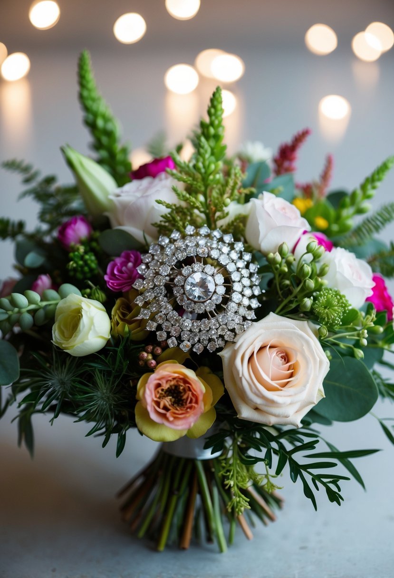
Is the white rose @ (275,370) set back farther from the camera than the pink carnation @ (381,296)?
no
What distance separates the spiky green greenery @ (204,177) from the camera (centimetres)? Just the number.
52.7
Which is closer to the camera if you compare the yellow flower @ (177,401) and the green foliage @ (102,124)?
yellow flower
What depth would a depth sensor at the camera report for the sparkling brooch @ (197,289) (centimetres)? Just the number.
48.6
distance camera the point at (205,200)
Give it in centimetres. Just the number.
52.7
